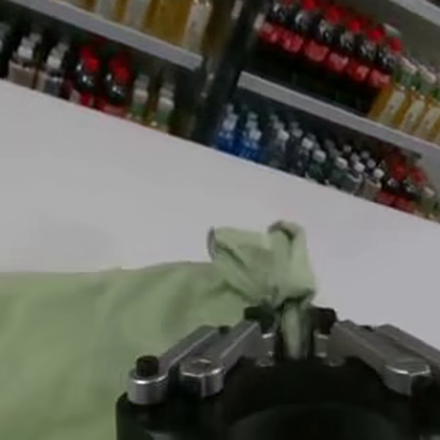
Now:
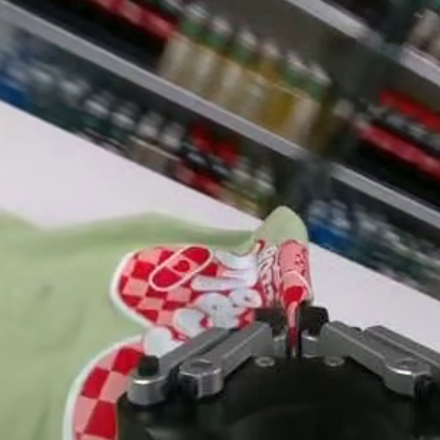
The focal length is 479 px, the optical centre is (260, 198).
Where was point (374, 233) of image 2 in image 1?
[290, 142]
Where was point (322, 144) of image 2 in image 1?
[222, 50]
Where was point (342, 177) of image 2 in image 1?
[250, 86]
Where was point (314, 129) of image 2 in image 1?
[212, 35]
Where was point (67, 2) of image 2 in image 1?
out of view
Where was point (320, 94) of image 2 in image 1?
out of view
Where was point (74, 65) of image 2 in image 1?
out of view
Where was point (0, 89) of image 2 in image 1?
out of view
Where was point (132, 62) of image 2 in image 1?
out of view
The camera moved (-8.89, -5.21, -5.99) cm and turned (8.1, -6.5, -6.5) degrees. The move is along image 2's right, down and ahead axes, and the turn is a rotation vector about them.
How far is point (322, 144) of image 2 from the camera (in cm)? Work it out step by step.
In image 1: (222, 50)
Lens distortion: small
With the camera's turn undone = (222, 50) rotated by (-8.1, 6.5, 6.5) degrees = (289, 121)
Shift in x = 289 - 322 = -33 px
Pixels from centre = 289 - 260 = 29 px
Depth = (focal length * move right - pixels from centre * move ahead) / shift = (479 * (-8.89) - 29 * (-5.99)) / (-33) = (-4258.31 - (-173.71)) / (-33) = -4084.6 / (-33) = 123.8 cm
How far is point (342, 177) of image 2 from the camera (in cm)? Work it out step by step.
In image 1: (250, 86)
Lens distortion: small
With the camera's turn undone = (250, 86) rotated by (-8.1, 6.5, 6.5) degrees = (313, 158)
Shift in x = 313 - 342 = -29 px
Pixels from centre = 313 - 260 = 53 px
Depth = (focal length * move right - pixels from centre * move ahead) / shift = (479 * (-8.89) - 53 * (-5.99)) / (-29) = (-4258.31 - (-317.47)) / (-29) = -3940.84 / (-29) = 135.9 cm
